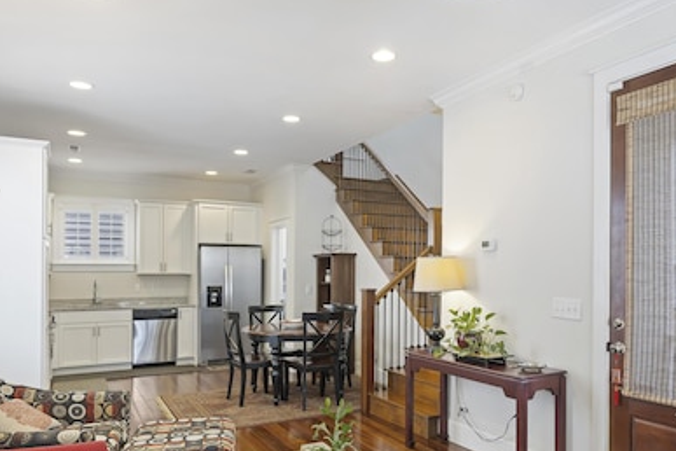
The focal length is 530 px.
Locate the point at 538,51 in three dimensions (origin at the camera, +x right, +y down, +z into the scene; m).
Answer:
(1.34, -1.14, 3.62)

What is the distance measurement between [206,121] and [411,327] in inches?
115

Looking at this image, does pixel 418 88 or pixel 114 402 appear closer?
pixel 114 402

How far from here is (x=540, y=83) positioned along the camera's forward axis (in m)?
3.66

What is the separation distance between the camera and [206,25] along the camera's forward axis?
342 cm

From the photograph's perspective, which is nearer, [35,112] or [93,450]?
[93,450]

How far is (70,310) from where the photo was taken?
737 cm

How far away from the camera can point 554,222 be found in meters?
3.47

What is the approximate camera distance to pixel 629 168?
119 inches

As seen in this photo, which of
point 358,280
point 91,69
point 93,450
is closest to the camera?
point 93,450

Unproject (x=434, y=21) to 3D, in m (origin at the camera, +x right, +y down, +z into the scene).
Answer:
(0.58, -1.19, 3.29)

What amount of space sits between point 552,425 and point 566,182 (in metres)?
1.59

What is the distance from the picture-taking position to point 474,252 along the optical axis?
414 centimetres

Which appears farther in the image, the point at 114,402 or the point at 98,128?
the point at 98,128

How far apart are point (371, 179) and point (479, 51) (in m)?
4.01

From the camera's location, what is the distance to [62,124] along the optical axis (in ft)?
18.5

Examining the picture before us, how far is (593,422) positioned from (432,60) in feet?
8.62

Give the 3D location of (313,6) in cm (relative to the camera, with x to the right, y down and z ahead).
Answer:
(-13, -122, 315)

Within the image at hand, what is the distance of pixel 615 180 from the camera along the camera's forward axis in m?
3.09

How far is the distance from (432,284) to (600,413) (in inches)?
58.4

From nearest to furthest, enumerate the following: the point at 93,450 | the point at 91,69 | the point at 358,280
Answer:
1. the point at 93,450
2. the point at 91,69
3. the point at 358,280

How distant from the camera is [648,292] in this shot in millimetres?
2853

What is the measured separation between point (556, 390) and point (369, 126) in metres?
3.30
